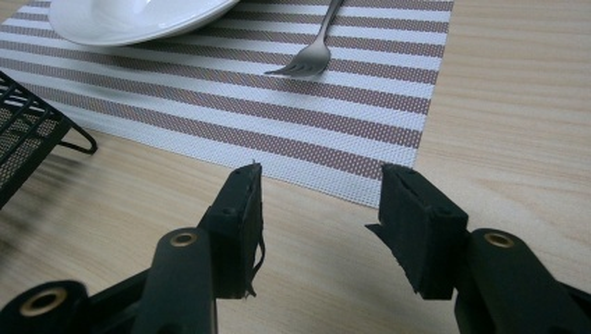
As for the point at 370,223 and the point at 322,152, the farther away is the point at 322,152.
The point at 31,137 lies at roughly seventeen centimetres from the camera.
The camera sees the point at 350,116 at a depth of seventeen centimetres.
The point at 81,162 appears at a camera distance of twenty centimetres.
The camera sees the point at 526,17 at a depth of eighteen centimetres.
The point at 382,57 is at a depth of nineteen centimetres.
